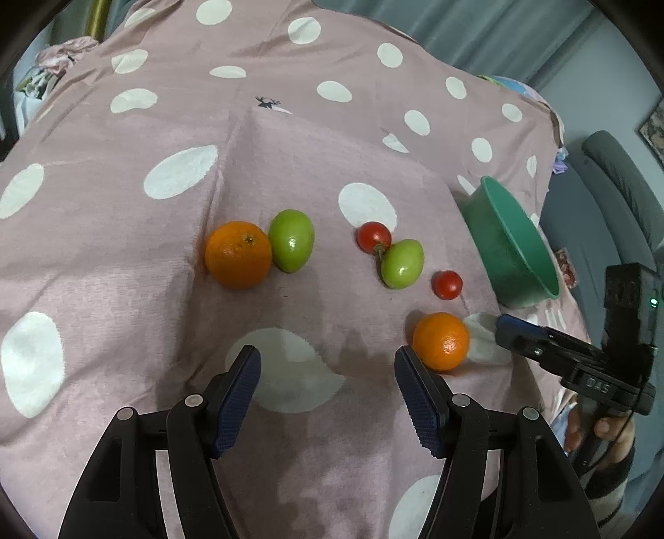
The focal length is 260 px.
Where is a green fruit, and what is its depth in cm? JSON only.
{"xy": [291, 239], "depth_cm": 17.0}
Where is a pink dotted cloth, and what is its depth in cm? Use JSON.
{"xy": [124, 207], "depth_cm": 14.4}
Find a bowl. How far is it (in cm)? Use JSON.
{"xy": [499, 236], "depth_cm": 24.2}
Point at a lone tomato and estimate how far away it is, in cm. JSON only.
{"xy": [446, 284], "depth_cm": 23.2}
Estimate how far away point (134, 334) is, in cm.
10.7
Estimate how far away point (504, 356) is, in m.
0.203
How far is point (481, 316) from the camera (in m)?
0.230
